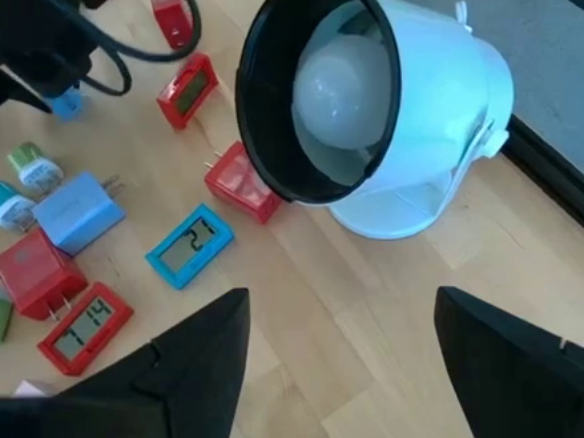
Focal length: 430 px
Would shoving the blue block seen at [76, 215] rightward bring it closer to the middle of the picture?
Yes.
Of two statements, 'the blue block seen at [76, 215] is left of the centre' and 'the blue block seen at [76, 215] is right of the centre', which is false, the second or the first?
The second.
